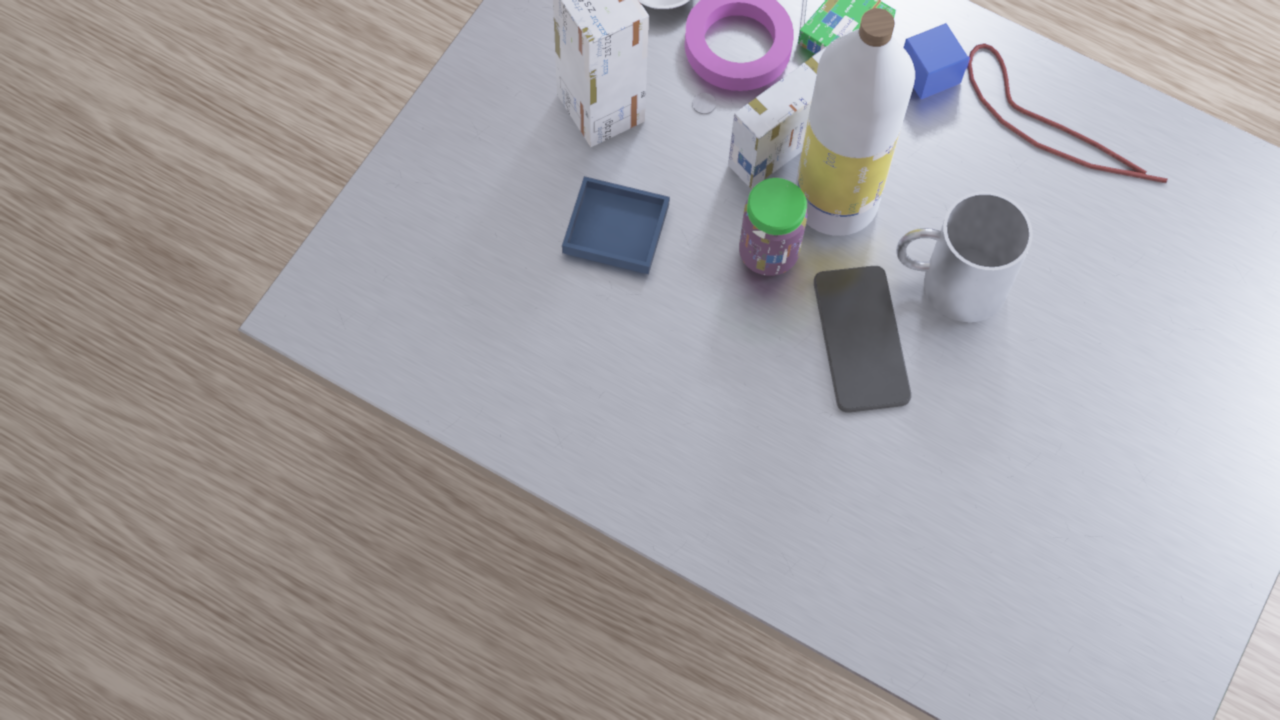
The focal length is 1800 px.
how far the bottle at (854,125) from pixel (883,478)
The actual distance between the bottle at (854,125) and pixel (883,478) is close to 0.34 m.
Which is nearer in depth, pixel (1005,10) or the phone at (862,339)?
The nearer to the camera, of pixel (1005,10) and the phone at (862,339), is the phone at (862,339).
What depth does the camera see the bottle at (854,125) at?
The estimated depth of the bottle at (854,125) from the camera is 1.64 m.
